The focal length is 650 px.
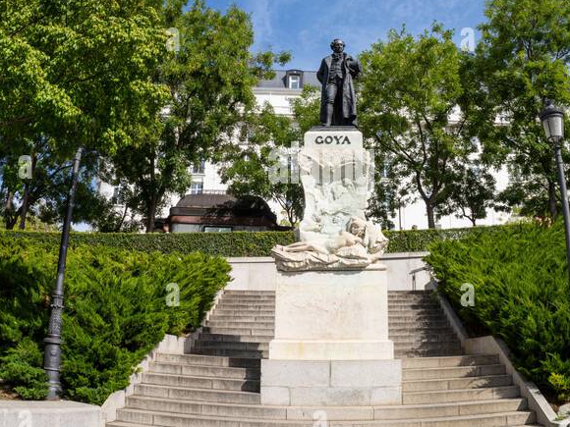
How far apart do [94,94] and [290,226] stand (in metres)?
26.7

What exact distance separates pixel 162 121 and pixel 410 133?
12.5 metres

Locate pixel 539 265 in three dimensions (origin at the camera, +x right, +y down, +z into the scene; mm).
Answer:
(5831, 1189, 14485)

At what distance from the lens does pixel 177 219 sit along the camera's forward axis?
4481 centimetres

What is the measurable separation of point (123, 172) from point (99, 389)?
71.2ft

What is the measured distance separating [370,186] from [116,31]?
6.24 meters

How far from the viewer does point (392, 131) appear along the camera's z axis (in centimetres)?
3193

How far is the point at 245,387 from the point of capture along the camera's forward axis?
13.3m

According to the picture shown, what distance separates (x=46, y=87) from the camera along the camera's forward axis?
12163mm

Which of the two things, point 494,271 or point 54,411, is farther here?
point 494,271

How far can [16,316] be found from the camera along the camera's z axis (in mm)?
13723

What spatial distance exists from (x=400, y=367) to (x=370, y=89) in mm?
21808

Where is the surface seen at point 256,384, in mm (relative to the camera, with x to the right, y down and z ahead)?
(-581, 3520, 13359)

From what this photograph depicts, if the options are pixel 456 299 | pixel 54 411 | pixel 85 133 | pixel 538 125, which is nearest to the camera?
pixel 54 411

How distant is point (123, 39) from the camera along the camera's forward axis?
1292cm

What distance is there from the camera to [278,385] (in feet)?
40.3

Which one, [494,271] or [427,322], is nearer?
[494,271]

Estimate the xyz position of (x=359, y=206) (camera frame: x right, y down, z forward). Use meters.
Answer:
(1.65, -0.16, 14.12)

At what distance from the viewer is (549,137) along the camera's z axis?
13.5 meters

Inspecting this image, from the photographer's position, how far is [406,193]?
35855 mm

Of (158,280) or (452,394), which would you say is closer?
(452,394)

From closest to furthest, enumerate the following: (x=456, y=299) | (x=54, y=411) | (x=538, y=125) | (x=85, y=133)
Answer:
(x=54, y=411), (x=85, y=133), (x=456, y=299), (x=538, y=125)

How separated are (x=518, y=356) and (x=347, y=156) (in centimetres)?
556
